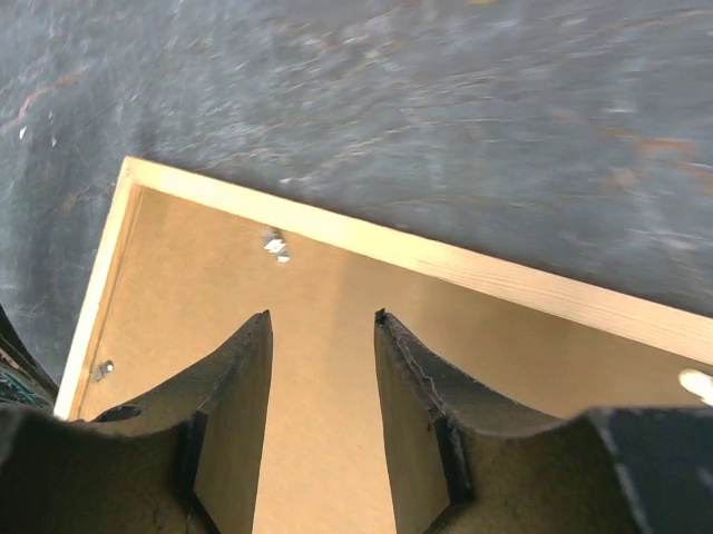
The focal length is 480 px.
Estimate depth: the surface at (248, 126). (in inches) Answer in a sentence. The picture puts the surface at (248, 126) at a depth of 10.8 inches.
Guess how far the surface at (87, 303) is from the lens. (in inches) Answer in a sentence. Measured from the camera, the surface at (87, 303) is 11.4 inches away.
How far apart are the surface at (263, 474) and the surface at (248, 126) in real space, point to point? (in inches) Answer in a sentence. In the real scene, the surface at (263, 474) and the surface at (248, 126) are separated by 7.5 inches, point to point.
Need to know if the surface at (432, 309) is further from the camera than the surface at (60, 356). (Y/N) N
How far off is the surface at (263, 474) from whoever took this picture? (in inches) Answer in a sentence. The camera sees the surface at (263, 474) at a depth of 9.6 inches.
